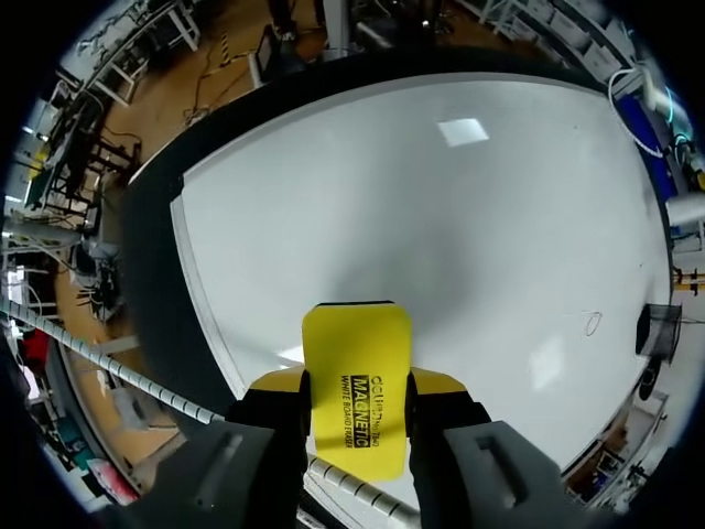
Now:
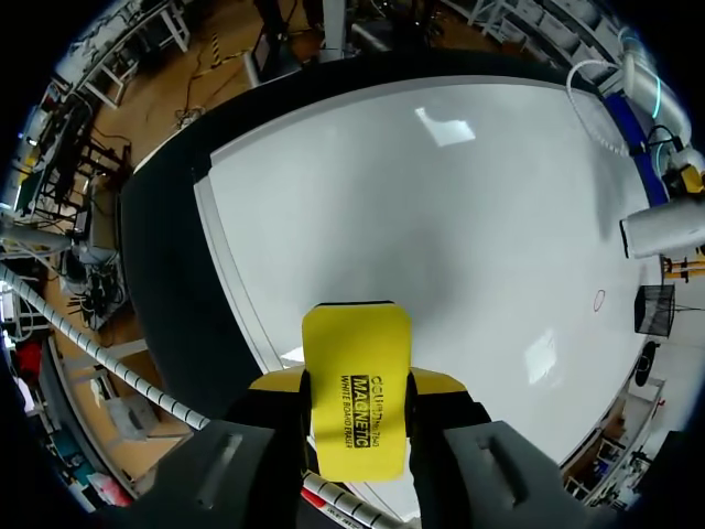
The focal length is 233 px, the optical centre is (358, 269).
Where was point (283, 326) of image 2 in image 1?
[238, 338]
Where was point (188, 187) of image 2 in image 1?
[166, 205]
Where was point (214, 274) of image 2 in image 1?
[184, 287]
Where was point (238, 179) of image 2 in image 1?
[204, 198]
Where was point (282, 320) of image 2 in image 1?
[237, 332]
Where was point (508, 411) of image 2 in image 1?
hidden
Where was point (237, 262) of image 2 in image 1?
[201, 277]
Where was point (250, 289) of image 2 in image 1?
[211, 302]
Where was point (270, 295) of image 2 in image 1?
[227, 309]
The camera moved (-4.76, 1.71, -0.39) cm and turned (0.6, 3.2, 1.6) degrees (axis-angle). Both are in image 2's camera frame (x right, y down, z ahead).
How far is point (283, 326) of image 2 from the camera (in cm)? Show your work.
Same point in image 1: (238, 338)
Lens distortion: too large to triangulate
Estimated depth ≈ 15.7 cm
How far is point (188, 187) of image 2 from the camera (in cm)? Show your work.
Same point in image 1: (166, 205)
Lens distortion: too large to triangulate
Estimated depth ≈ 16.0 cm
